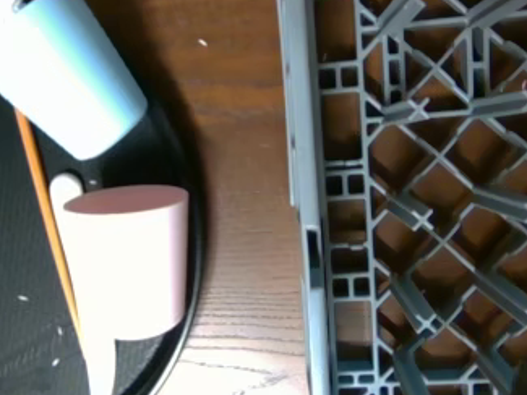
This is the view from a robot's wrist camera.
Width-wise, the cup located at 49,62 comes in at 8.6 centimeters.
The depth at the cup located at 49,62 is 28.7 centimeters.
